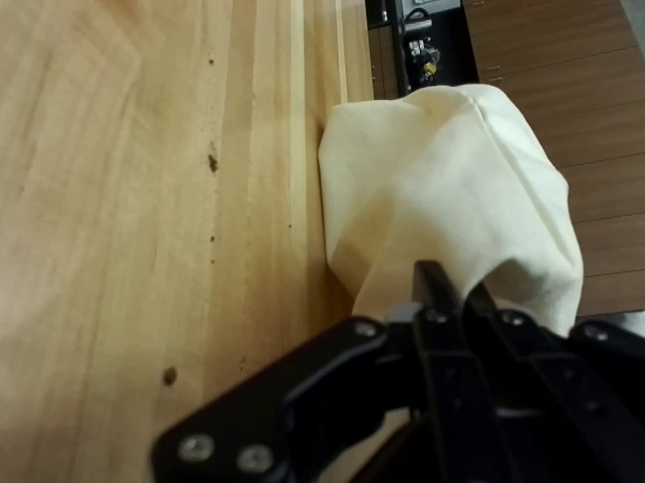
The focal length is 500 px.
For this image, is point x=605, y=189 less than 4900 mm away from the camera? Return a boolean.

True

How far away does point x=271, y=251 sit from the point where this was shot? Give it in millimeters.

255

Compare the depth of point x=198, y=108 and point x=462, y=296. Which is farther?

point x=198, y=108

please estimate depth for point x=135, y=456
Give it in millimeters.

140

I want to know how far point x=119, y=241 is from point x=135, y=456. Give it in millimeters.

61

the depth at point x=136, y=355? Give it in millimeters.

150

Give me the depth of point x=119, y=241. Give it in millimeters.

151

